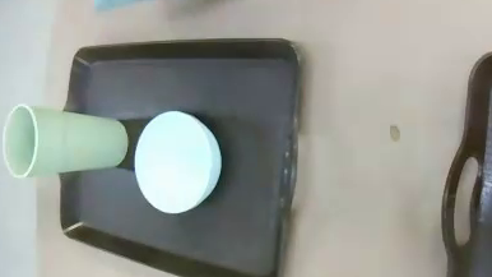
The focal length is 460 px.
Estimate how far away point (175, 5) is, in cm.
62.0
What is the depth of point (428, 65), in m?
0.449
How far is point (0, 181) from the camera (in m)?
2.240
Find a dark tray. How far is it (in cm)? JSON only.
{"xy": [237, 84], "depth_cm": 56.5}
